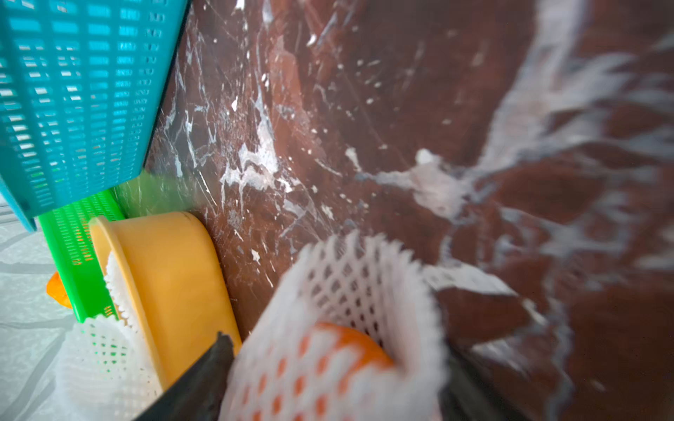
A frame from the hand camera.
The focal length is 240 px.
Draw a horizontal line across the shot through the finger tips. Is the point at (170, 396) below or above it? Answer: Below
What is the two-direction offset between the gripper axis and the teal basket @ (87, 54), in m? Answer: Left by 0.146 metres; up by 0.103 metres
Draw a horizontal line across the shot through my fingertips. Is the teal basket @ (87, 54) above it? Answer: Yes
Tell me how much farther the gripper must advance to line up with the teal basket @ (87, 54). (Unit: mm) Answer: Approximately 102 millimetres
